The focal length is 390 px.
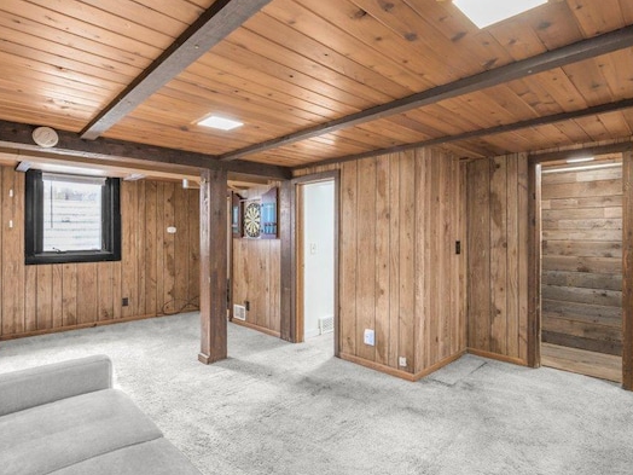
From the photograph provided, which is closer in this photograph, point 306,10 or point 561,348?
point 306,10

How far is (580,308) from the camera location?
459cm

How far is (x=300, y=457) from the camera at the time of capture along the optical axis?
2.33m

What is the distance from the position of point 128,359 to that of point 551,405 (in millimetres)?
4057

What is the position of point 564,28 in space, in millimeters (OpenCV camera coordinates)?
(1006, -846, 1522)

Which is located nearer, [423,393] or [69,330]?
[423,393]

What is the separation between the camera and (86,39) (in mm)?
1695

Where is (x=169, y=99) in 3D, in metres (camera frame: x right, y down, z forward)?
(-0.89, -0.84, 2.42)

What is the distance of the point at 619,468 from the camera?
2137 millimetres

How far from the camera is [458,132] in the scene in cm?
310

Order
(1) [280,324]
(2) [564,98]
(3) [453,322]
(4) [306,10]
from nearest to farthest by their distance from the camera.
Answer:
(4) [306,10]
(2) [564,98]
(3) [453,322]
(1) [280,324]

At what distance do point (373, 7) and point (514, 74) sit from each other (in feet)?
2.81

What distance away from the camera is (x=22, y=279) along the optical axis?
5.25m

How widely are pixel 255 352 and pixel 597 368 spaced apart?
142 inches

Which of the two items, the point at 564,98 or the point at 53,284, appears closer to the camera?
the point at 564,98

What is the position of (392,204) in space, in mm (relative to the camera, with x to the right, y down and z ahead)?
(751, -321, 3781)

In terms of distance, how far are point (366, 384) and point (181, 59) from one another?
114 inches

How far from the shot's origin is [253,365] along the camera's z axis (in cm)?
396

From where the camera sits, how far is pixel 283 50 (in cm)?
176

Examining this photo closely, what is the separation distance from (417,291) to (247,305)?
2.86 meters

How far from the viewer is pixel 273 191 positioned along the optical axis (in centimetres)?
507

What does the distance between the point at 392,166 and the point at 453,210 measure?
2.86ft

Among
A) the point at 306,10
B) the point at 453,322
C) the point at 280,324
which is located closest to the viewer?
the point at 306,10
